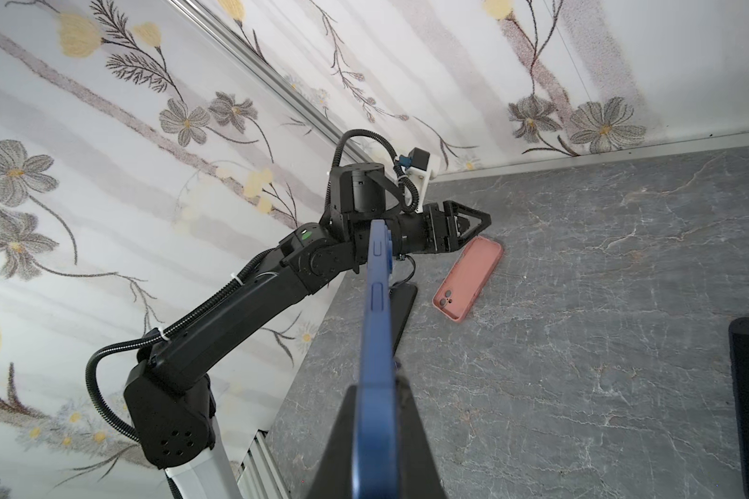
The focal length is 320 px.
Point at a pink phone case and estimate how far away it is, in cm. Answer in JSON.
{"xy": [467, 277], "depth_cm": 58.0}
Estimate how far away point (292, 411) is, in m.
0.76
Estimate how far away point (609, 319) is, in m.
0.39
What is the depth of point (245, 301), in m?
0.38
